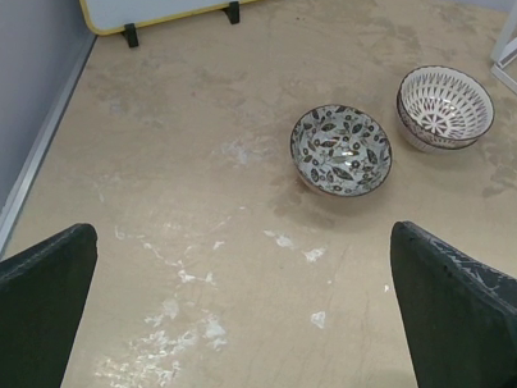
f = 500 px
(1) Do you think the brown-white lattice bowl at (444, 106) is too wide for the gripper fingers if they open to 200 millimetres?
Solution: no
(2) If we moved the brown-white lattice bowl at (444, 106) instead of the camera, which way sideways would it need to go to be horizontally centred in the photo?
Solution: left
